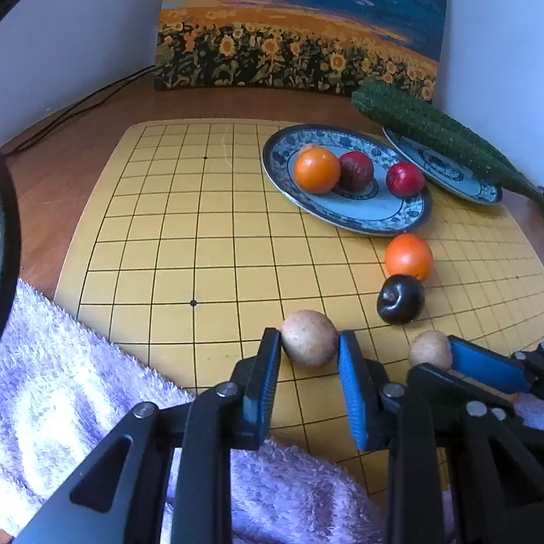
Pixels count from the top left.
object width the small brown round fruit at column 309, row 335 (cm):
2.3
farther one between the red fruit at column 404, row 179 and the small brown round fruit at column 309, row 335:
red fruit
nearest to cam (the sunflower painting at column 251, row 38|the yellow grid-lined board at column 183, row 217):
yellow grid-lined board
